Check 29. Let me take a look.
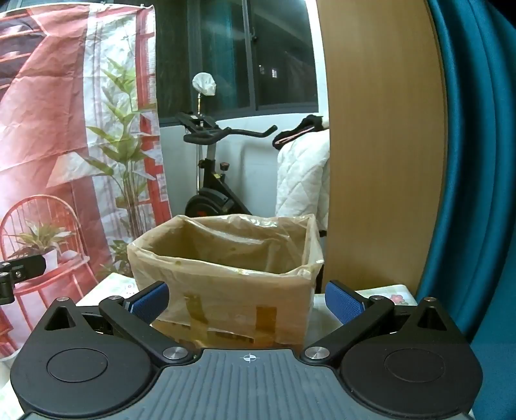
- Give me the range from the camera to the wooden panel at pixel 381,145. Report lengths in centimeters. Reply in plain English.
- Around 55.0 cm.
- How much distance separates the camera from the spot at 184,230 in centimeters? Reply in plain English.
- It's roughly 53.4 cm from the lens.
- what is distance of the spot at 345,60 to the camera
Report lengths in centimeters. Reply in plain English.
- That's 50.5 cm.
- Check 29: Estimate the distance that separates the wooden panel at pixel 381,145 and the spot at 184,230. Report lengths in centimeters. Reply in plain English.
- Straight line: 54.2 cm.
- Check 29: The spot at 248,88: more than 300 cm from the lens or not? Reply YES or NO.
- NO
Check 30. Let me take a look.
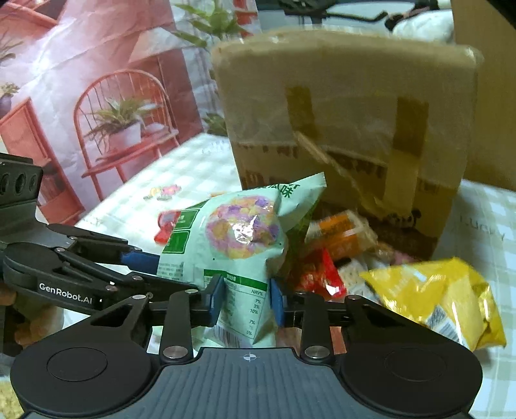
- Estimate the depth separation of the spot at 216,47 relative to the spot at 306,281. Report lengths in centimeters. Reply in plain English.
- Looks like 5.1 cm.
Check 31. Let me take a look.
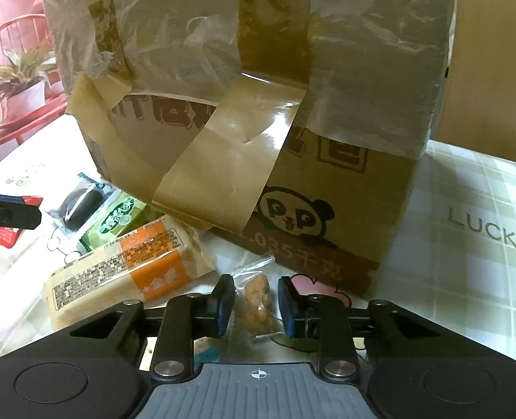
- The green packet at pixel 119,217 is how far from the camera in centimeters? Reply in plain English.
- 22.2 cm or so.
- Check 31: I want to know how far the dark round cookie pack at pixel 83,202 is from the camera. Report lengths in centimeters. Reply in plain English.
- About 22.9 cm.
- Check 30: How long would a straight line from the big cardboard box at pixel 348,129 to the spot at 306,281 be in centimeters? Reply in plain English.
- Looks like 15.2 cm.
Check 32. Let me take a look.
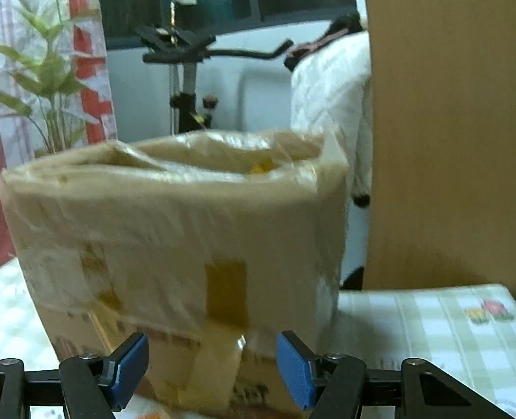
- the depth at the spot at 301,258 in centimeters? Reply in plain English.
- Maybe 22.6 cm.
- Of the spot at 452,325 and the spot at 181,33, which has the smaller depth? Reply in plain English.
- Looks like the spot at 452,325.
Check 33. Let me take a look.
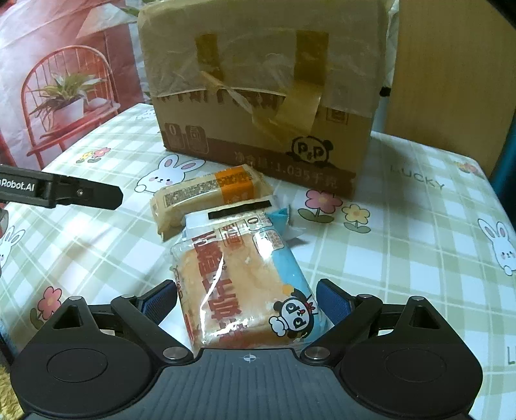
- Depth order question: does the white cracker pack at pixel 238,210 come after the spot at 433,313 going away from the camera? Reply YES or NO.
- YES
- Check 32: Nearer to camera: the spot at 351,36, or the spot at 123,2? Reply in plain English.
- The spot at 351,36 is closer.
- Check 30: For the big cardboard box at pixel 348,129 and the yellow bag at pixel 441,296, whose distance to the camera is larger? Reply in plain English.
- The big cardboard box sits farther back.
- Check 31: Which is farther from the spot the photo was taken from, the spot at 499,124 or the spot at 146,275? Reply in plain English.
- Probably the spot at 499,124.
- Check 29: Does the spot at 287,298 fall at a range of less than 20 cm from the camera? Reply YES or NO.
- NO
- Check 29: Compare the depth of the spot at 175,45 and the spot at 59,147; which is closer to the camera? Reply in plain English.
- The spot at 59,147, it seems.
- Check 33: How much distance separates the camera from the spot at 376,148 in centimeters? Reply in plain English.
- 36.0 cm.
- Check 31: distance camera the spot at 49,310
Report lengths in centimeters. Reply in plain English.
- Looks like 15.5 cm.
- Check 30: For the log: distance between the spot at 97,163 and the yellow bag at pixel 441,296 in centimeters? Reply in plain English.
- Best guess: 114.0 cm.
